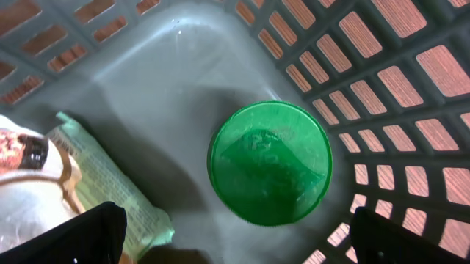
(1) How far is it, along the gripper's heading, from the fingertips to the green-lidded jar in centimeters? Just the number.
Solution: 3.5
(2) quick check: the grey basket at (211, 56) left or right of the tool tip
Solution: left
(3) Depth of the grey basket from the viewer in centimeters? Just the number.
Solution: 20.6
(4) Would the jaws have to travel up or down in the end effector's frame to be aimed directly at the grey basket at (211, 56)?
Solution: up
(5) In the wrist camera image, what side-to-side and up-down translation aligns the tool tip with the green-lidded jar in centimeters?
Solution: 1.8 to the right, then 0.4 up
